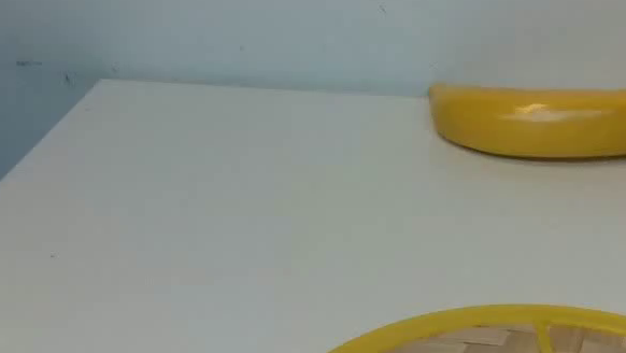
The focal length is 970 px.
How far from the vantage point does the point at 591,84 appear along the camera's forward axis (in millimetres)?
560

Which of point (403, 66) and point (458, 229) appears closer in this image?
point (458, 229)

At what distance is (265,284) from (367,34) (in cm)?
20.8

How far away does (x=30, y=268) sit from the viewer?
430 millimetres

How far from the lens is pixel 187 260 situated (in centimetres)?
43.6

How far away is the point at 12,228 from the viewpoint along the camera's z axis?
1.498 ft

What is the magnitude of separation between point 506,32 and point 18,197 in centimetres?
28.1

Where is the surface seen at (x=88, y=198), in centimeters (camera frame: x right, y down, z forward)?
(-11.0, 1.1, 47.9)

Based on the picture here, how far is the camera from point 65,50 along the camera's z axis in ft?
2.07

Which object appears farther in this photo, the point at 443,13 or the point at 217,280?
the point at 443,13

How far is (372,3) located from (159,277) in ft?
0.74

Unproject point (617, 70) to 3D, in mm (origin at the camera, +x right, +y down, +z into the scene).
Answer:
(173, -60, 552)

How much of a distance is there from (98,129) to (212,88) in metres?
0.08

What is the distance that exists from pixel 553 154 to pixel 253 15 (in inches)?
7.89

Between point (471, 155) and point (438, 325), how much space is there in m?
0.15

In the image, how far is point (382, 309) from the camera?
407mm

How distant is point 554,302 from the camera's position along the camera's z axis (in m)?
0.41

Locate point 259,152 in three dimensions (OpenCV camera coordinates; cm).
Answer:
(-2.9, -1.3, 52.5)

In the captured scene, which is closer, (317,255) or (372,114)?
(317,255)

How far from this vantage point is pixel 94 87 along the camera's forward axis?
1.946 feet

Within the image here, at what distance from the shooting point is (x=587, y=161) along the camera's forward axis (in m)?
0.51
